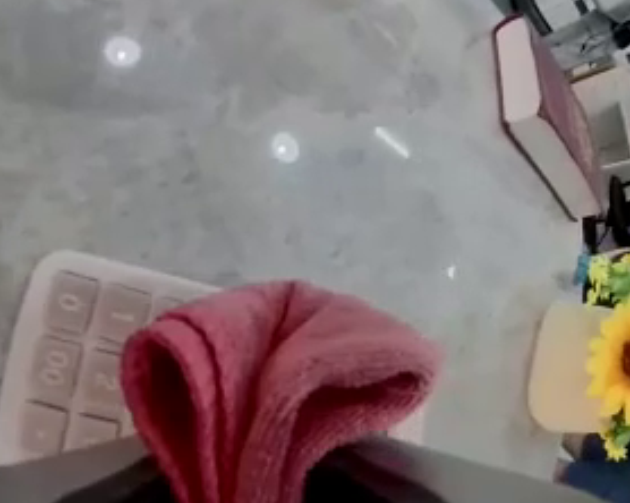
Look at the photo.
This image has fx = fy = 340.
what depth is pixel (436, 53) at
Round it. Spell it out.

Twenty-seven centimetres

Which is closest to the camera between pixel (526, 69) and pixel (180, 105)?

Pixel (180, 105)

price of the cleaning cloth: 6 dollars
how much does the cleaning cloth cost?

the cleaning cloth costs 6 dollars.

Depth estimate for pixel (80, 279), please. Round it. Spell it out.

Ten centimetres

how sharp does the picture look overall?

a bit soft and blurry

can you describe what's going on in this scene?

a gripper at the bottom of the view is holding a folded reddish-pink cloth over a pale calculator on a shiny grey surface. a thick book stands off to the upper right, with yellow flowers in a pale pot below it. bright spots of light reflect off the surface.

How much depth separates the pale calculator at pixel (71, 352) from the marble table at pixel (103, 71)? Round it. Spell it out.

Three centimetres

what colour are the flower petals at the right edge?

the petals are yellow.

